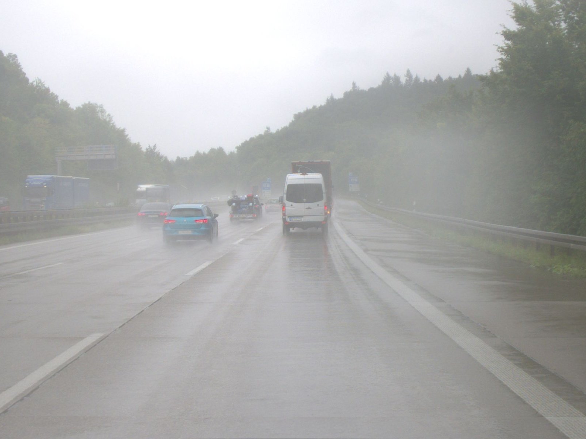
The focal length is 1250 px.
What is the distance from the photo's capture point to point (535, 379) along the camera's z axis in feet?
34.0

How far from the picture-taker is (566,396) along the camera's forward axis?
373 inches

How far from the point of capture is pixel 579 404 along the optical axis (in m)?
9.21

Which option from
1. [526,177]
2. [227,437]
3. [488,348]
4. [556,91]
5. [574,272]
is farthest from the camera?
[526,177]

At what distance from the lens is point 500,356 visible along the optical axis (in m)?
11.8

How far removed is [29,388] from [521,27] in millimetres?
43961

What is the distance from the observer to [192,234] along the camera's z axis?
42.5 metres

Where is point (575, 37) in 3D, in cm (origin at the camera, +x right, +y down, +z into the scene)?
(1028, -659, 4573)

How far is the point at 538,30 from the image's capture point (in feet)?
153

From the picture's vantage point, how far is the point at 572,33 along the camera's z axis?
45.8m

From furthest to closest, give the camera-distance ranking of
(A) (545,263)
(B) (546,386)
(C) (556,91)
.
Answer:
(C) (556,91)
(A) (545,263)
(B) (546,386)

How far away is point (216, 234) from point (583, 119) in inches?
546

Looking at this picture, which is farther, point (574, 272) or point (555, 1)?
point (555, 1)

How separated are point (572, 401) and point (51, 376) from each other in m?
4.23

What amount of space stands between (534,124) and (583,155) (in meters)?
13.1

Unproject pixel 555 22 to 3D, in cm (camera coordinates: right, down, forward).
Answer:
(999, -748, 4787)

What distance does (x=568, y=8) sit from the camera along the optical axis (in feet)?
157

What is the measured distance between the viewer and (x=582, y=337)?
44.4 ft

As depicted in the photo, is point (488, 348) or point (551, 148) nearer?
point (488, 348)

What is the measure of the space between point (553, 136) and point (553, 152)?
637mm

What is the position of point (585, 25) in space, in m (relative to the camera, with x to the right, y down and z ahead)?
(11.55, -7.60, 49.67)

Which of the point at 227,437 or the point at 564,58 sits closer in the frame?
the point at 227,437

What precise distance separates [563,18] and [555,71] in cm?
226
